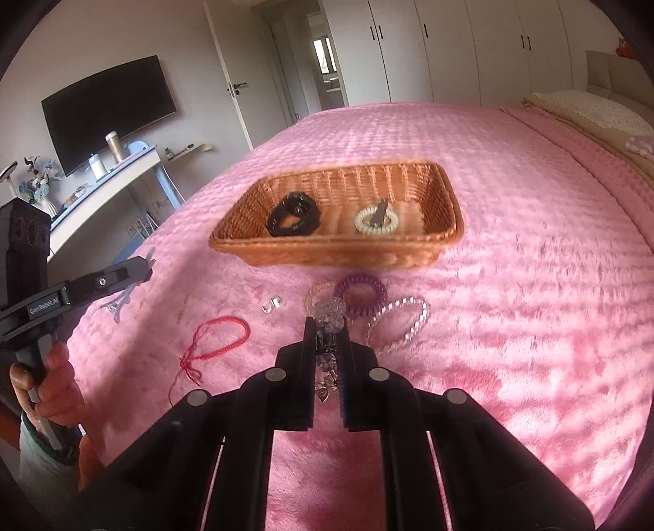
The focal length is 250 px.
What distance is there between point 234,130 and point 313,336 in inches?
95.34

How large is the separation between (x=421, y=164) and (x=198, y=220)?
442 millimetres

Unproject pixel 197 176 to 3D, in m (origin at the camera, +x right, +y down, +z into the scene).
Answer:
(-1.036, -0.717, 1.756)

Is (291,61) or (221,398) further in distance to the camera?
(291,61)

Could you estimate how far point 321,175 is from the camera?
37.7 centimetres

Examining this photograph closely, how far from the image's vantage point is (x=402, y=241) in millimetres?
212

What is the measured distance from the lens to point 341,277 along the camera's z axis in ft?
0.91

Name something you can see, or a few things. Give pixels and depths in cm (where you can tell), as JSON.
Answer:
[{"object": "beaded charm bracelet", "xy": [327, 314]}, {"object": "red string bracelet", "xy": [223, 339]}, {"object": "pale coil hair tie", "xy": [375, 223]}, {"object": "black watch", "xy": [292, 219]}, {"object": "pink bedspread", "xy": [510, 286], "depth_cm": 21.3}, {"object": "clear bead bracelet", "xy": [402, 322]}]

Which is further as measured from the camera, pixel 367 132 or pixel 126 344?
pixel 367 132

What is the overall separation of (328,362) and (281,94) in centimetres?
325.8

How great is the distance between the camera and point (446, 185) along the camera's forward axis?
26.5 centimetres

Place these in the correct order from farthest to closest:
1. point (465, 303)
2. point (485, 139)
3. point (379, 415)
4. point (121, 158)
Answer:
point (121, 158), point (485, 139), point (465, 303), point (379, 415)

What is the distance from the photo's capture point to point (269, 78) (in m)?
2.23

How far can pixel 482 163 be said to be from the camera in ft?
1.39

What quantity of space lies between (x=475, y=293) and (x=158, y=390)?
1.147 ft

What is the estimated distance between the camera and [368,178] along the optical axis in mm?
358

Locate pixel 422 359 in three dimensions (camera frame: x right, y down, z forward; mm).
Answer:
(80, 78, 188)

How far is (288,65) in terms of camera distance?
9.618 ft
